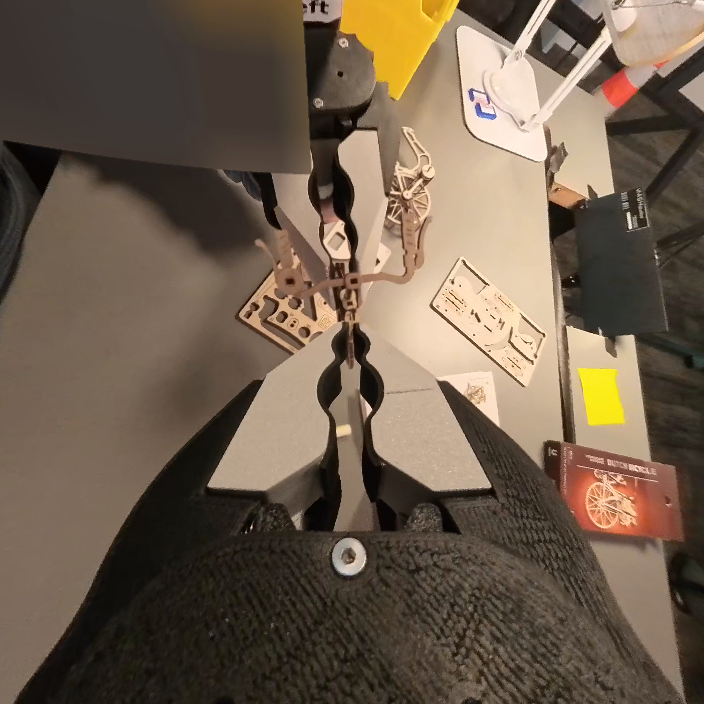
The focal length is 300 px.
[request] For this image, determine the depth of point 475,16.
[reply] 1736 mm.
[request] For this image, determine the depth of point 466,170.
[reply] 424 mm.
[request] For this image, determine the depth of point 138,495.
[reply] 223 mm.
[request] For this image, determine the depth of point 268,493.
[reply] 64 mm.
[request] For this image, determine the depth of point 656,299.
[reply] 431 mm.
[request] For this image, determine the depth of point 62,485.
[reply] 209 mm.
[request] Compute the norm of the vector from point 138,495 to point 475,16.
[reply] 2721 mm.
